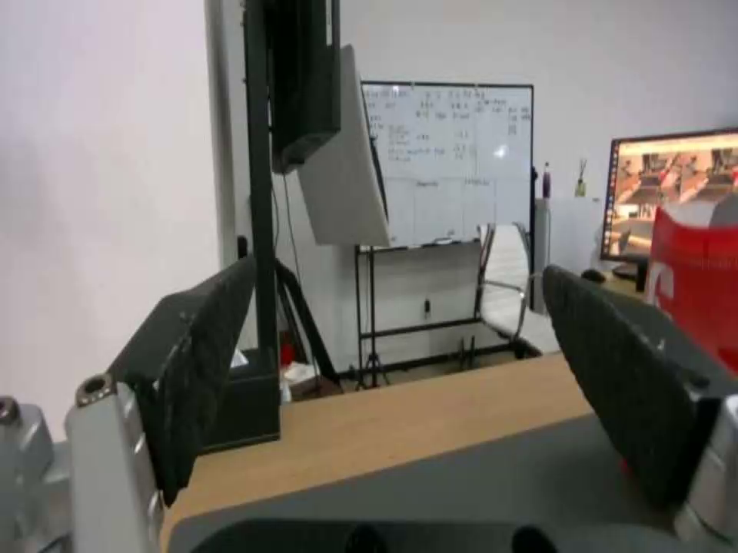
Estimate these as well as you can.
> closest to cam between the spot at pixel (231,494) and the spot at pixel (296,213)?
The spot at pixel (231,494).
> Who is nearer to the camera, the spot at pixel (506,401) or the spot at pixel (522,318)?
The spot at pixel (506,401).
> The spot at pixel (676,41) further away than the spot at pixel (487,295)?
Yes.
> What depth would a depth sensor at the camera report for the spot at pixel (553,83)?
Roughly 344 cm.
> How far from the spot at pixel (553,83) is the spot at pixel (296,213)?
Roughly 252 cm.
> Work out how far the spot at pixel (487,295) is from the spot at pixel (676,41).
Roughly 322 cm.
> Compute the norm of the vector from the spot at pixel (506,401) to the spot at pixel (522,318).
Roughly 167 cm.
